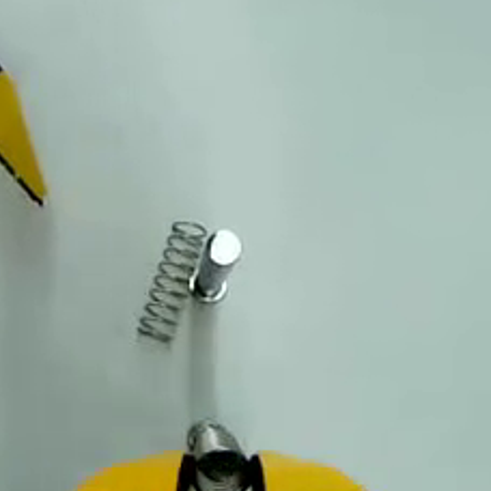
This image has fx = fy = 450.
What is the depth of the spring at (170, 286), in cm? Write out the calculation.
Physical span ≈ 5.5 cm
Edges: (153, 336), (193, 223)
Apparent span = sqrt((193 - 153)^2 + (336 - 223)^2) = 120 px
Distance from the camera = focal length * physical span / apparent span = 450 * 5.5 / 120 = 20.6 cm
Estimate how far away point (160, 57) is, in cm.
23.8
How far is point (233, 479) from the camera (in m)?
0.115
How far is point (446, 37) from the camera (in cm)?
27.9
